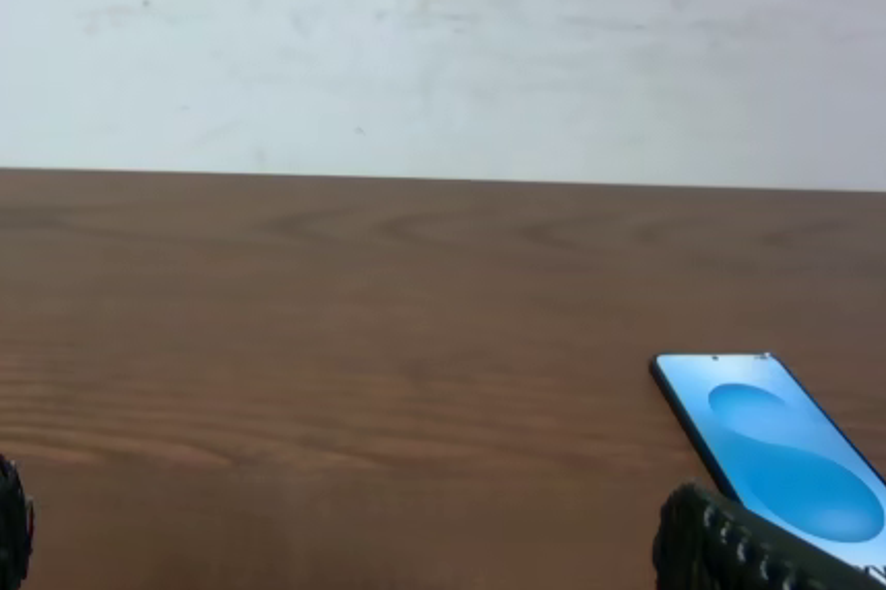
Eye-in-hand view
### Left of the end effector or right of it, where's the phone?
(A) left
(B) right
B

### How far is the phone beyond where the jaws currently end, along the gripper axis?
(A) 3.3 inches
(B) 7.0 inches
B

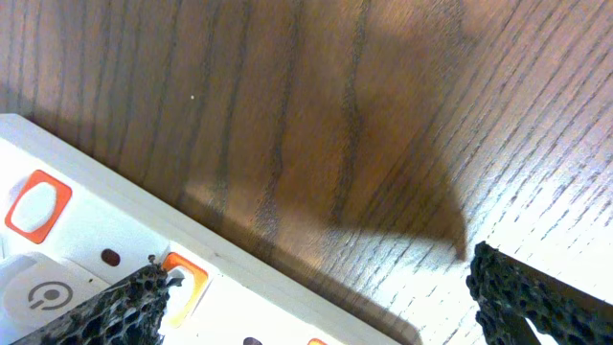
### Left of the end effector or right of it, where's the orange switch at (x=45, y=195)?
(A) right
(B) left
B

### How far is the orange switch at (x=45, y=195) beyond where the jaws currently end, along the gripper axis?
0.7 inches

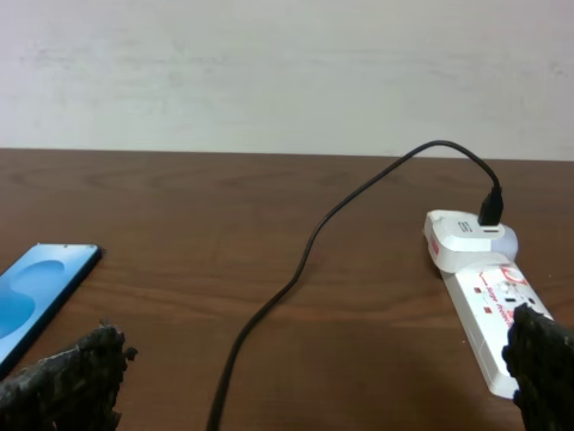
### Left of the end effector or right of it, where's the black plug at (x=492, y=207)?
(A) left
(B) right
B

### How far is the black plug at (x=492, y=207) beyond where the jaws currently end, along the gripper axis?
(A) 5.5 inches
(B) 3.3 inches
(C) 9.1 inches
C

